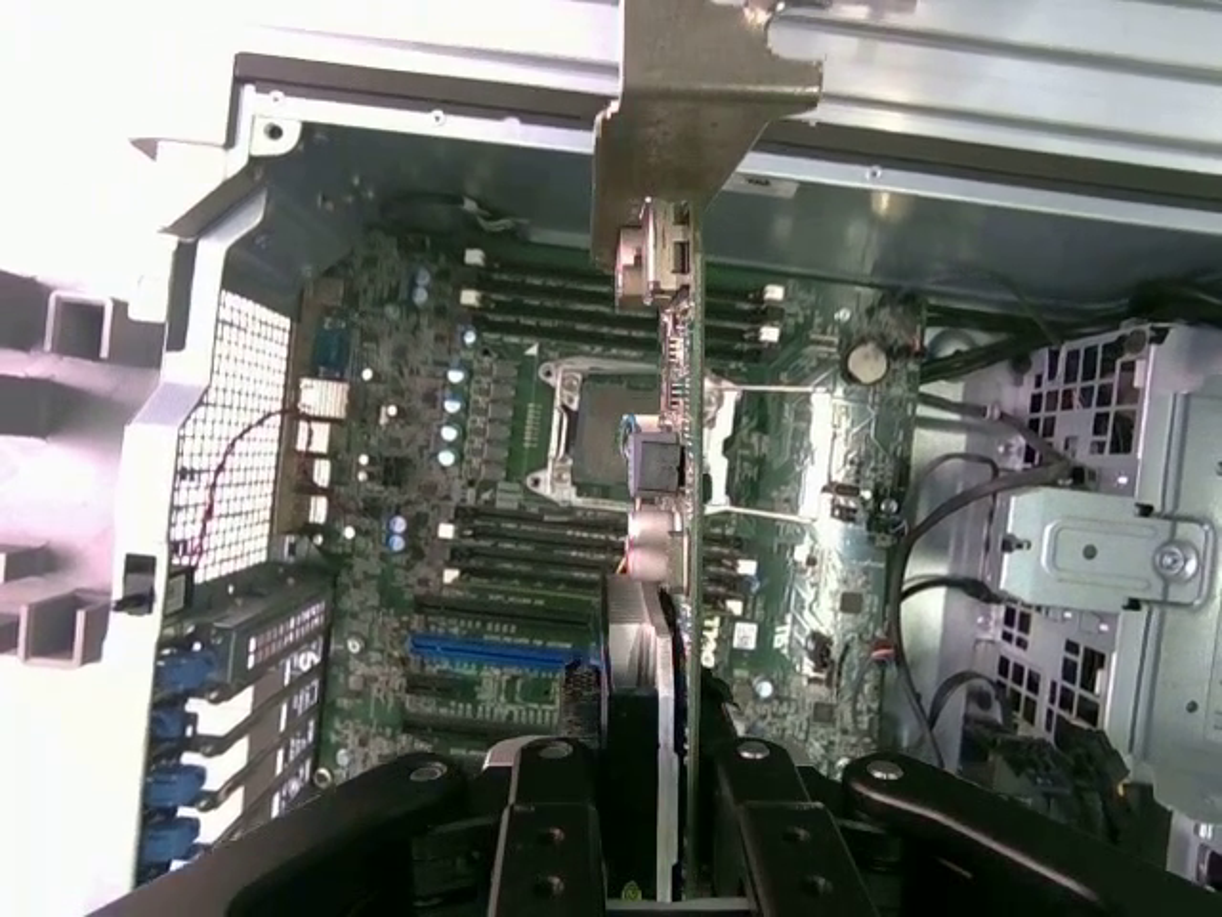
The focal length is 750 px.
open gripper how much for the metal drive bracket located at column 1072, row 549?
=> 4.7 cm
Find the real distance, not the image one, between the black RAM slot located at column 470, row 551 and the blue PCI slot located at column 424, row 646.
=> Around 5.4 cm.
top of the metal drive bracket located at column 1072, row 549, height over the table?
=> It reaches 9.5 cm.
